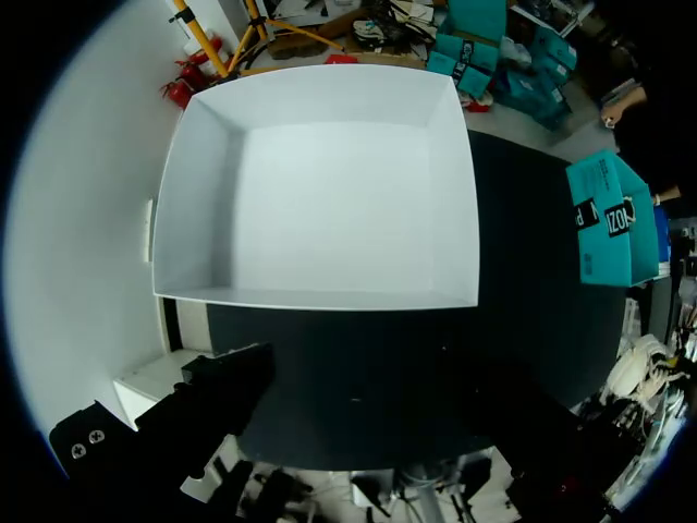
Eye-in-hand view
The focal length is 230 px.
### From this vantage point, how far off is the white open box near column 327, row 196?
Approximately 346 mm.

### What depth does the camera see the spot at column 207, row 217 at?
329 mm.

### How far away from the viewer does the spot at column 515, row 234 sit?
Estimated at 346 mm.

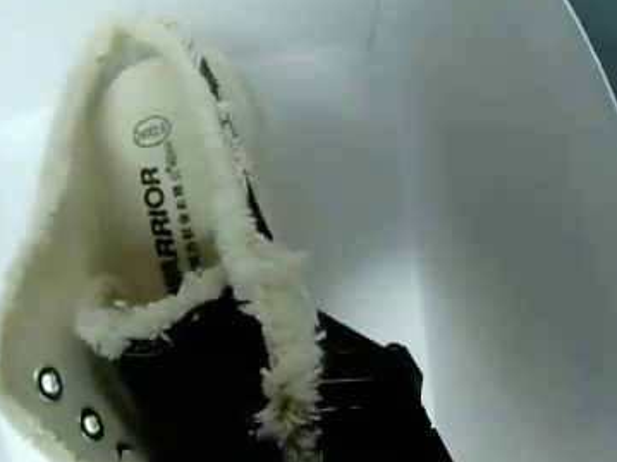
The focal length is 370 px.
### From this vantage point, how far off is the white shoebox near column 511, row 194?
Approximately 84 mm.

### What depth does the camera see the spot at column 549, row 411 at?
70 mm.

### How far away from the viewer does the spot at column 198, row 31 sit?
Estimated at 159 mm.

